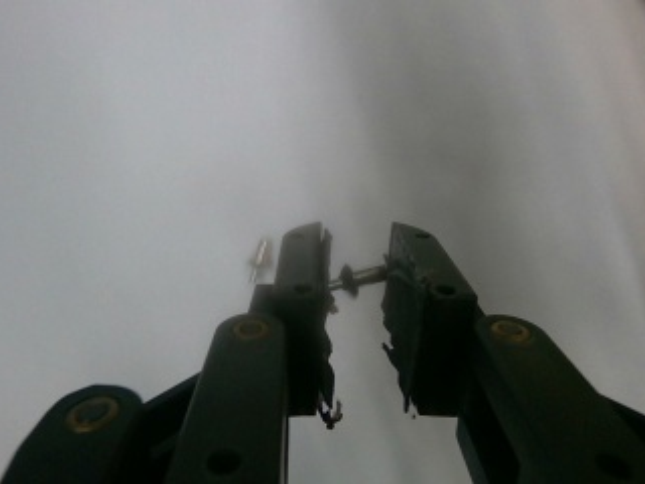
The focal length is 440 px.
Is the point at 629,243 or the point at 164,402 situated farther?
the point at 629,243

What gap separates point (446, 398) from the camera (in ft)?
0.265

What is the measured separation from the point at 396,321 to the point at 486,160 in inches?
4.32

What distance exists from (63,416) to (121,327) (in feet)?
0.397

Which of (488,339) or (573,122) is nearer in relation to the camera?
(488,339)

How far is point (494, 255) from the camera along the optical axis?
0.179 meters

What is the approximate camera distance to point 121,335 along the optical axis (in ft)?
0.554

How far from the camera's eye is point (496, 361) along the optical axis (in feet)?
0.215

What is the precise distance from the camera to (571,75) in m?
0.179

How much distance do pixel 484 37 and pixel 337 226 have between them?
9.6 cm

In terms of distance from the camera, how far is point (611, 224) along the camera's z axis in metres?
0.182

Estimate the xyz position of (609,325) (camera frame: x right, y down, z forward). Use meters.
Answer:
(0.119, 0.035, 0.184)

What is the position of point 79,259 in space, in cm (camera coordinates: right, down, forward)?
(-9.4, 0.7, 16.7)

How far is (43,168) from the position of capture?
6.48 inches

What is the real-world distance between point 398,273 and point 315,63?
0.358ft

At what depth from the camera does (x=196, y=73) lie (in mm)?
168
